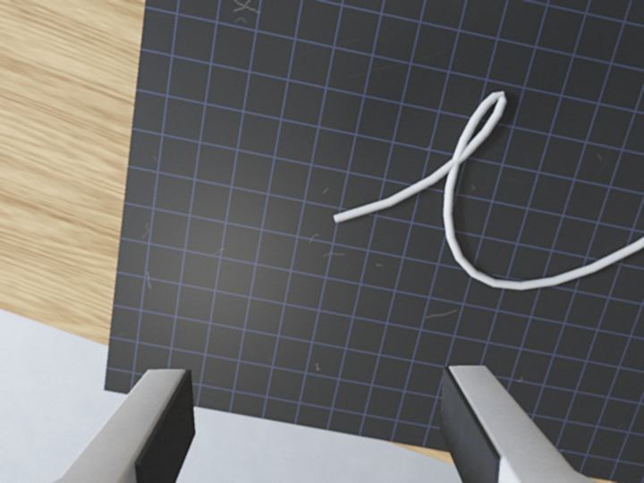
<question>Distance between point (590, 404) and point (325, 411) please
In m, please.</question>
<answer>Around 0.206 m</answer>
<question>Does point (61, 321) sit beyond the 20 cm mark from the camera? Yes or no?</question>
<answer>Yes</answer>
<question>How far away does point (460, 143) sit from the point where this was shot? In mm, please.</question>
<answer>Around 311 mm</answer>
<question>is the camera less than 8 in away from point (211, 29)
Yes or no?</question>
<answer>No</answer>
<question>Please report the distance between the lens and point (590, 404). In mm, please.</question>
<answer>Around 358 mm</answer>
